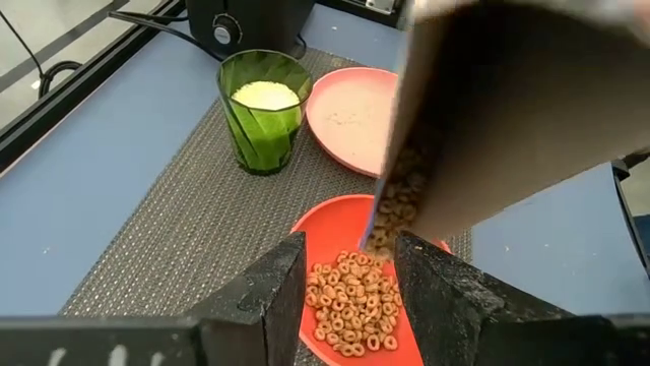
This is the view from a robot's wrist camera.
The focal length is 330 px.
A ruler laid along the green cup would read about 12.2 cm.
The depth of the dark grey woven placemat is 34.0 cm.
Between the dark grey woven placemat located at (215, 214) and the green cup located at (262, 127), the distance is 10.6 cm.
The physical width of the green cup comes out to 7.6 cm.
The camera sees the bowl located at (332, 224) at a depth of 30.8 cm.
